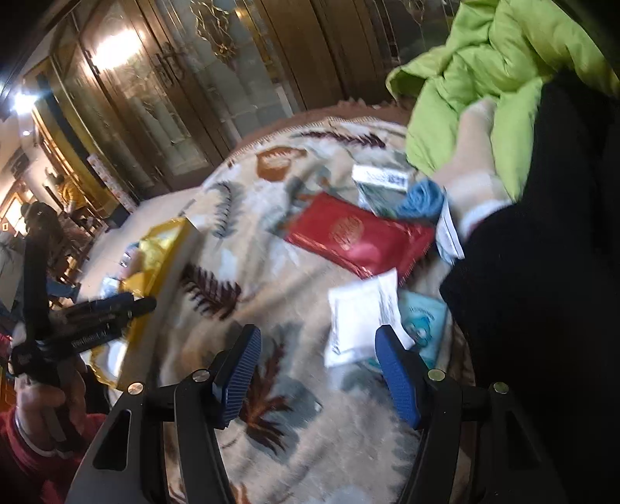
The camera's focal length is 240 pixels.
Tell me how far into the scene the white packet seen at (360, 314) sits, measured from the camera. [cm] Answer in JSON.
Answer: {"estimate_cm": 20.2}
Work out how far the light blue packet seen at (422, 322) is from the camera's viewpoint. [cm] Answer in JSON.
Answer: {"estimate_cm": 18.8}
